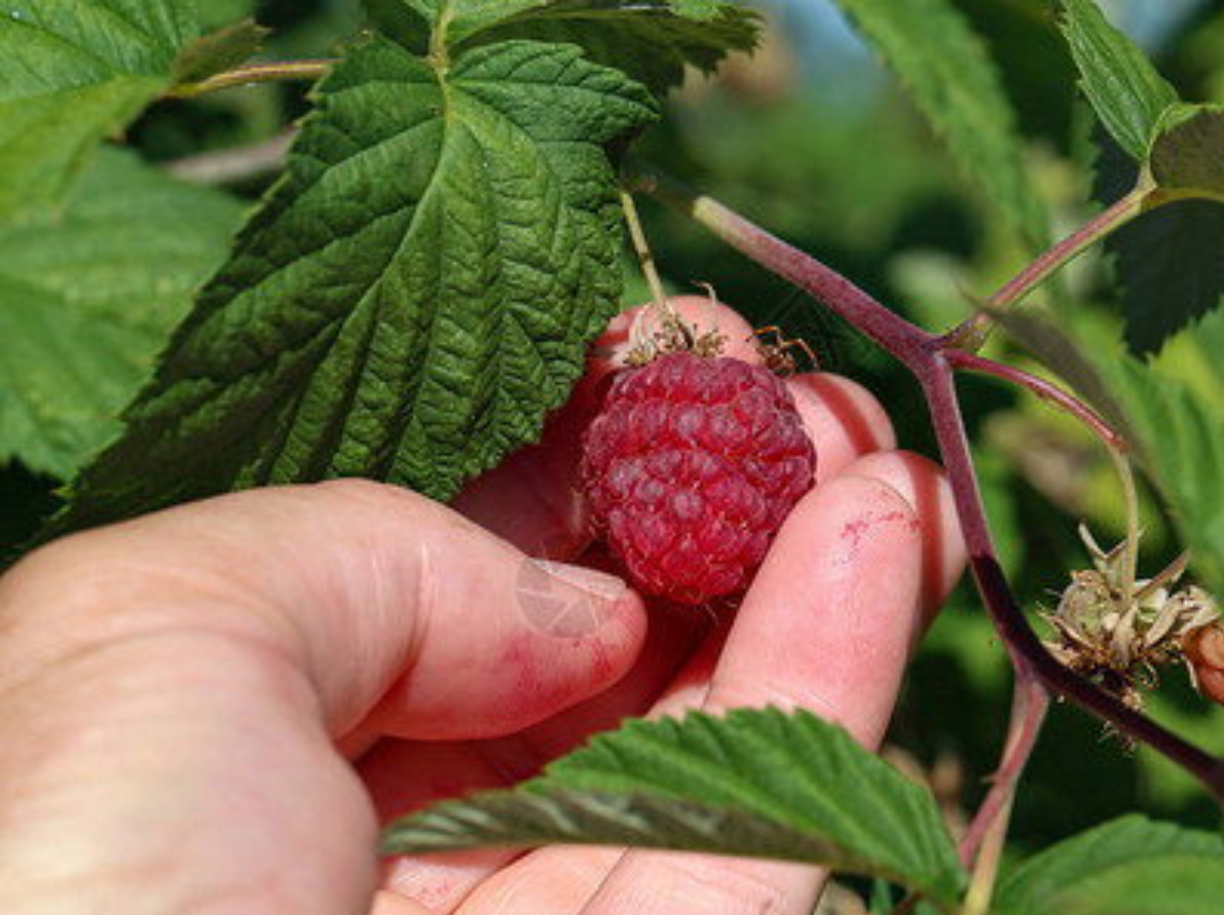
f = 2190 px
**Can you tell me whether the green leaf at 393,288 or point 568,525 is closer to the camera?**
the green leaf at 393,288

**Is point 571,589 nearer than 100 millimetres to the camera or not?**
nope

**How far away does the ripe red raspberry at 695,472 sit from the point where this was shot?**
183 millimetres

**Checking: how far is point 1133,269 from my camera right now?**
215 millimetres

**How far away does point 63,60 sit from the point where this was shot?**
167 millimetres

